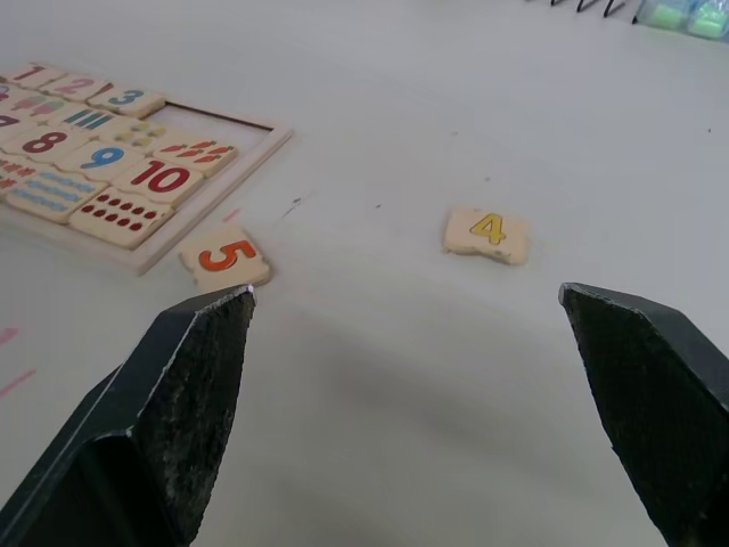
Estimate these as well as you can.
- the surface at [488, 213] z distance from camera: 8.2 in
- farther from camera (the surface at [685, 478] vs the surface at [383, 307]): the surface at [383, 307]
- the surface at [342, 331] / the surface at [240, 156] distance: 4.9 in
